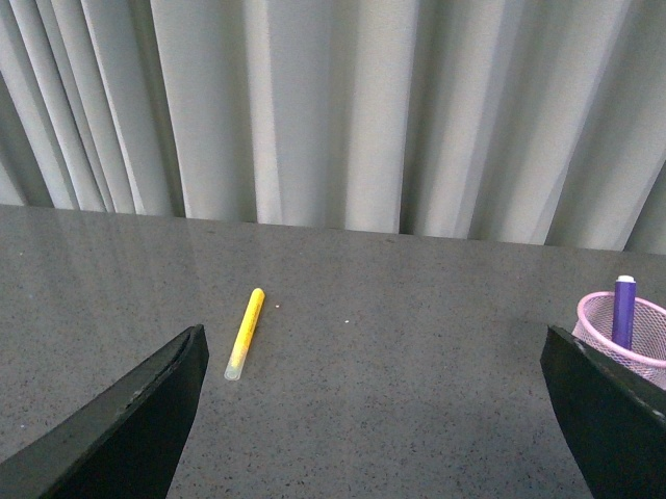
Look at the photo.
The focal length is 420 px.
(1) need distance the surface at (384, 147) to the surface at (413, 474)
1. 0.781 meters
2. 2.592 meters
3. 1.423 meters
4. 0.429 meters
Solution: 4
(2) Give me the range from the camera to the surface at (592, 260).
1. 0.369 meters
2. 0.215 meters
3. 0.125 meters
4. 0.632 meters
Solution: 4
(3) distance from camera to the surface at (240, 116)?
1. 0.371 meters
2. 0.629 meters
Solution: 2
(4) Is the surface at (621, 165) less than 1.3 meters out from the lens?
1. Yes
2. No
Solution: 1
